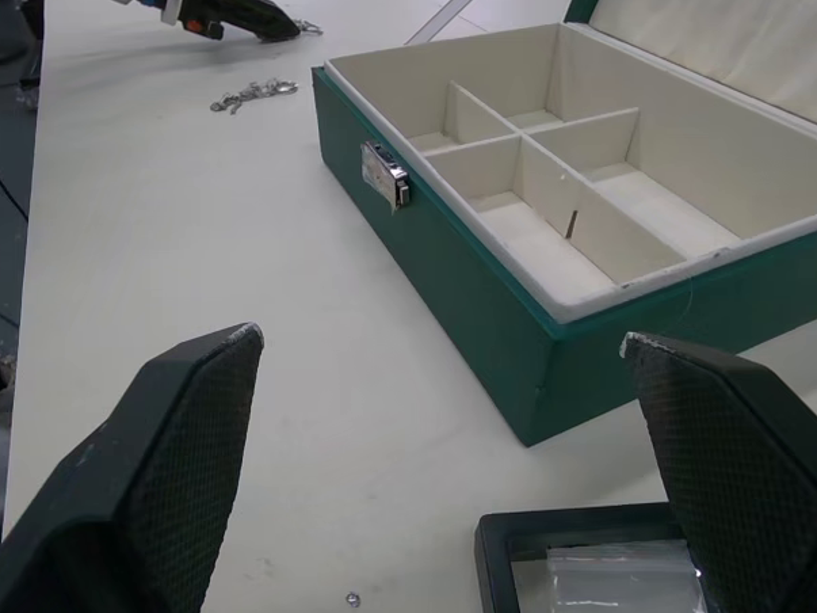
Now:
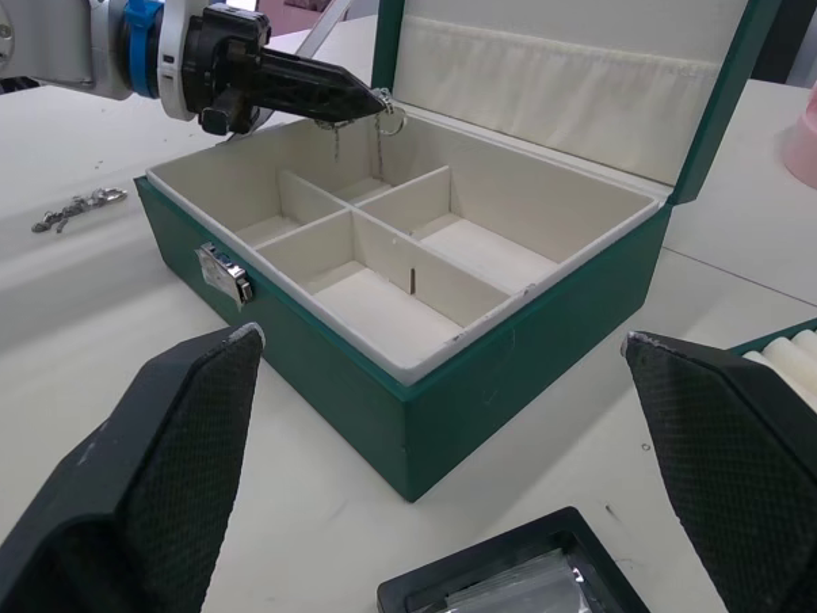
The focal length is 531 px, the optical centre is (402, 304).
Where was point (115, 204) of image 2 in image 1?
[286, 95]
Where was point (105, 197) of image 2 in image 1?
[277, 87]
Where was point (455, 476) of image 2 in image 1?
[579, 434]
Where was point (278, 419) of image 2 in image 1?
[408, 332]
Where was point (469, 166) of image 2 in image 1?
[663, 112]
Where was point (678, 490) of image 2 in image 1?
on the gripper
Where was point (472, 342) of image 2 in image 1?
[641, 295]
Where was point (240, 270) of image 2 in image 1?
[402, 172]
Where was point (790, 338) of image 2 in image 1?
out of view
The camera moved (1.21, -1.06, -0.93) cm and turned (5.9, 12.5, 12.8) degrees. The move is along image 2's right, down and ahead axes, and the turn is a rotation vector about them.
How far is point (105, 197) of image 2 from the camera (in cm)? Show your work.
In image 1: (277, 87)
Lens distortion: small
Without the rotation = (277, 87) rotated by (-5.9, -12.5, -12.8) degrees = (111, 180)
Disparity in y = 180 - 197 = -17 px
Pixels from centre = 180 - 304 = -124 px
Depth = (focal length * move down - pixels from centre * move ahead) / disparity = (531 * (-1.06) - (-124) * (-0.93)) / (-17) = (-562.86 - 115.32) / (-17) = -678.18 / (-17) = 39.9 cm
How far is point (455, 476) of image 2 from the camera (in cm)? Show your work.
In image 1: (579, 434)
Lens distortion: small
Without the rotation = (579, 434) rotated by (-5.9, -12.5, -12.8) degrees = (490, 456)
Disparity in x = 490 - 455 = 35 px
Pixels from centre = 490 - 402 = 88 px
Depth = (focal length * move right - pixels from centre * move ahead) / disparity = (531 * 1.21 - 88 * (-0.93)) / 35 = (642.51 - (-81.84)) / 35 = 724.35 / 35 = 20.7 cm
